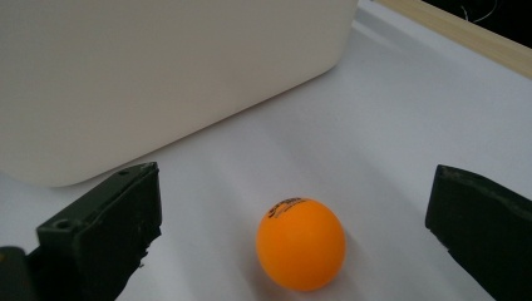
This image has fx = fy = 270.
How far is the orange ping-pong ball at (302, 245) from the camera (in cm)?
11.5
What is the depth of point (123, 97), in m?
0.135
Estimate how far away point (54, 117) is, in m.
0.124
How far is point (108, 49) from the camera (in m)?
0.115
